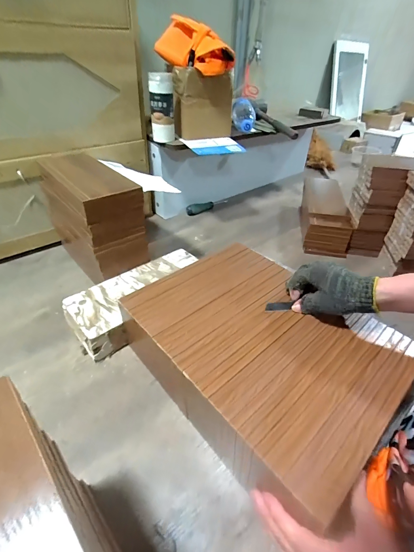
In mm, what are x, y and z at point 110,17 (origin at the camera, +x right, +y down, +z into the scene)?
(-219, -588, 638)

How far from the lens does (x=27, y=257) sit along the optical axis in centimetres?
75.2

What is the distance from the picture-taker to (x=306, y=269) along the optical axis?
0.46m

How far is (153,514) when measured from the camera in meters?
0.34

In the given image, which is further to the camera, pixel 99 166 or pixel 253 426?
pixel 99 166

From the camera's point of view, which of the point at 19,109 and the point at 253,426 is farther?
the point at 19,109

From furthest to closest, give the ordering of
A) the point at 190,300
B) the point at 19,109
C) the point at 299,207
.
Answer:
the point at 299,207, the point at 19,109, the point at 190,300

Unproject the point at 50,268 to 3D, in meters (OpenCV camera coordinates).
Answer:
(-0.403, -0.019, 0.722)

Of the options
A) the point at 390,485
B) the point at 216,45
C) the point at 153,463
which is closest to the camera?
the point at 390,485

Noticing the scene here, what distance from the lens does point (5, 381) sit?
0.697ft

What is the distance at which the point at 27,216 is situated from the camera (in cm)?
71.1

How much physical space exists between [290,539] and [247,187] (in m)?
1.09

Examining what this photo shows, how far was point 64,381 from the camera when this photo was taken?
0.47 m

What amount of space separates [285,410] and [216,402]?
82 millimetres

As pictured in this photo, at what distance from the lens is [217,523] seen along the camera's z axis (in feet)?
1.11

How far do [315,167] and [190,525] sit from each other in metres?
1.44

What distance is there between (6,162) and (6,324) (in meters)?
0.35

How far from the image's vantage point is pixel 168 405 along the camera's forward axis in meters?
0.44

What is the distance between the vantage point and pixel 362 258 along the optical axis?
0.80m

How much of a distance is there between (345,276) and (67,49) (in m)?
0.71

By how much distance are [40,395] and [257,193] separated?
995 mm

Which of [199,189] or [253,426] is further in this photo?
[199,189]

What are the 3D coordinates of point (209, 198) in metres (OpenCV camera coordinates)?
(0.012, -0.311, 1.124)
